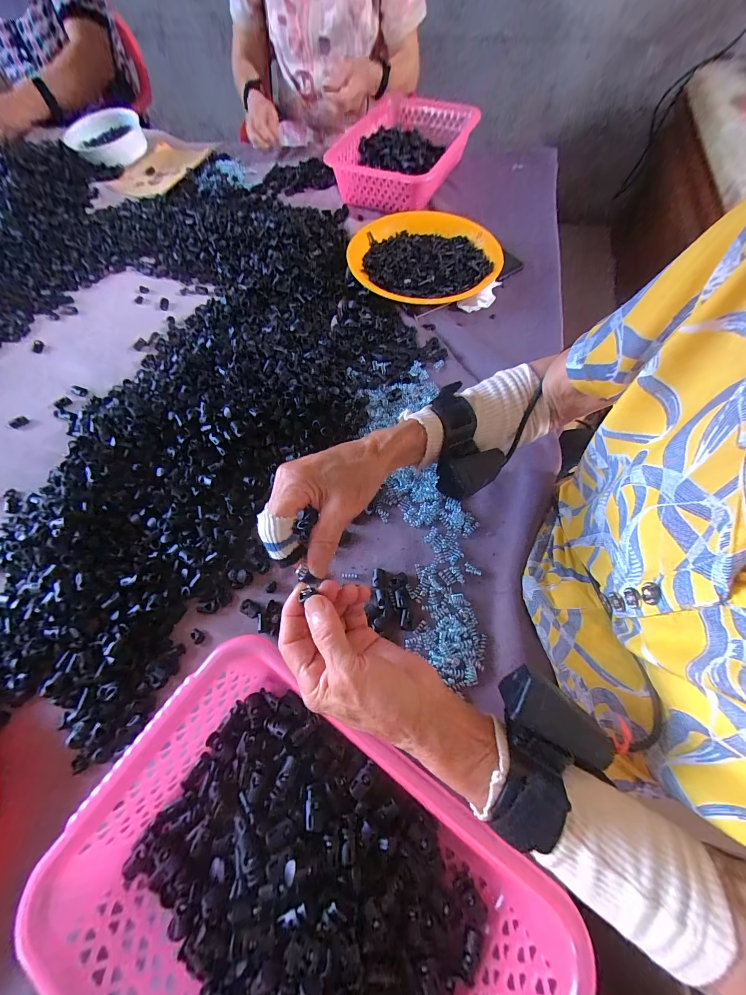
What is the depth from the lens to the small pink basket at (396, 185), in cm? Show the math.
Opposite edges: (324, 155), (462, 154)
True span across the view ≈ 27.4 cm
Span in the image = √((462 − 324)² + (155 − 154)²) = 138 px
Focal length ≈ 350 px
Depth = focal length × true span ÷ span in the image = 350 × 27.4 ÷ 138 = 69.5 cm
